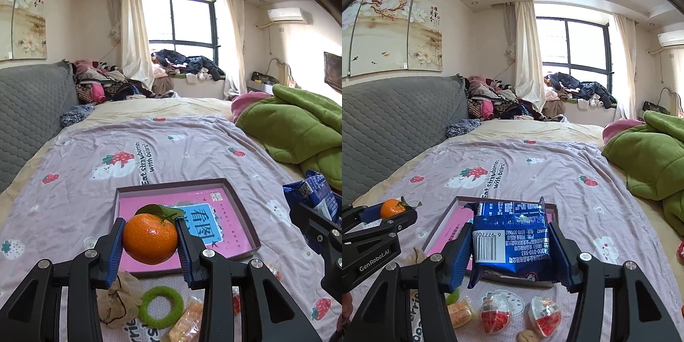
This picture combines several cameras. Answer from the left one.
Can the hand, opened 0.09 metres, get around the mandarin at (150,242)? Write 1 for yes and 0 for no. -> 1
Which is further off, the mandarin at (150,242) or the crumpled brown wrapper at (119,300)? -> The crumpled brown wrapper
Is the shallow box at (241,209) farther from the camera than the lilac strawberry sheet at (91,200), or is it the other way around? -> The lilac strawberry sheet
